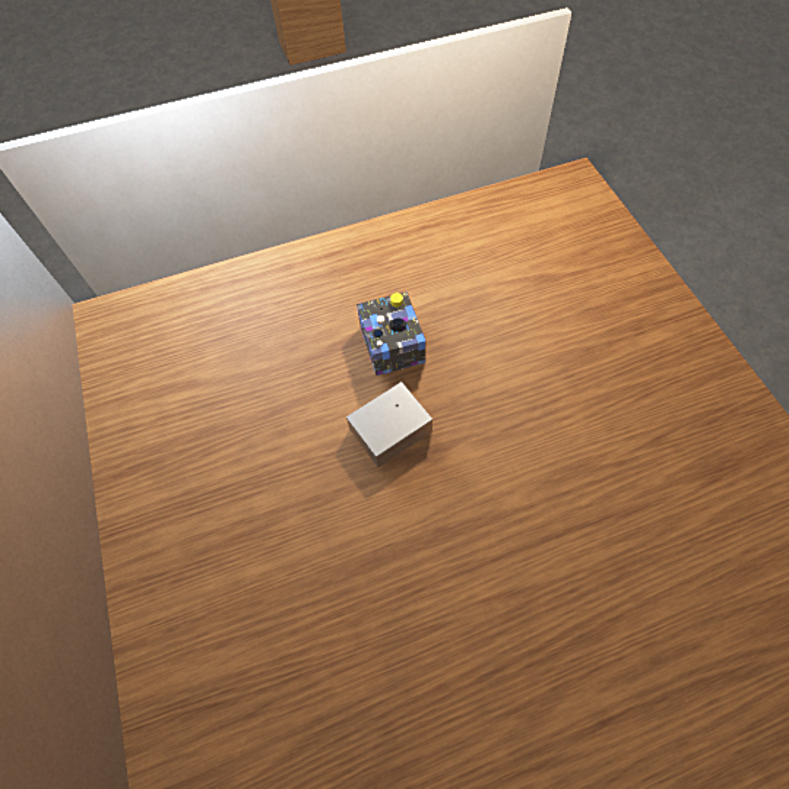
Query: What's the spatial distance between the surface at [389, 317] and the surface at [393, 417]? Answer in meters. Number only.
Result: 0.19
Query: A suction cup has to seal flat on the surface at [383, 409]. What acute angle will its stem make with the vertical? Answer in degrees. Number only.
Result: 0
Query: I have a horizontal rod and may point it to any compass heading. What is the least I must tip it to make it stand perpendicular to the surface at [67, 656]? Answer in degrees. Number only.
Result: 0
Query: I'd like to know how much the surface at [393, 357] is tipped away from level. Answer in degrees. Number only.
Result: 89
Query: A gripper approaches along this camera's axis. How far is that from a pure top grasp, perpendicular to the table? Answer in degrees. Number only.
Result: 29
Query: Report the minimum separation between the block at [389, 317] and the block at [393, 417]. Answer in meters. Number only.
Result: 0.05
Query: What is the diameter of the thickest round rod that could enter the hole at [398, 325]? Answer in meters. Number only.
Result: 0.03
